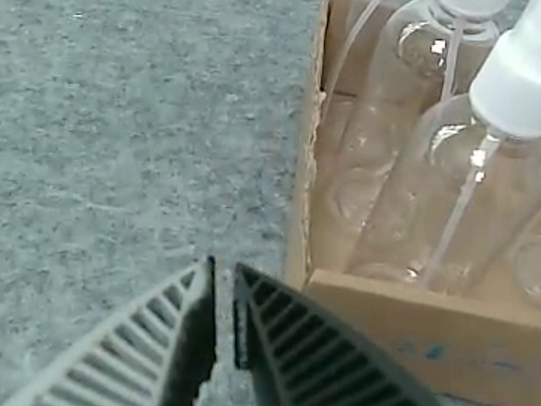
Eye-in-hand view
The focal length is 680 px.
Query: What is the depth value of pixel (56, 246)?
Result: Approx. 22.5cm
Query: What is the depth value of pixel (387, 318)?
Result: Approx. 18.8cm
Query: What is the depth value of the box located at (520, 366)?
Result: Approx. 19.7cm
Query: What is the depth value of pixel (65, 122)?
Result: Approx. 25.6cm
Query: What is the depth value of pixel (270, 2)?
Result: Approx. 31.4cm
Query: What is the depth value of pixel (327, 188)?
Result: Approx. 26.4cm
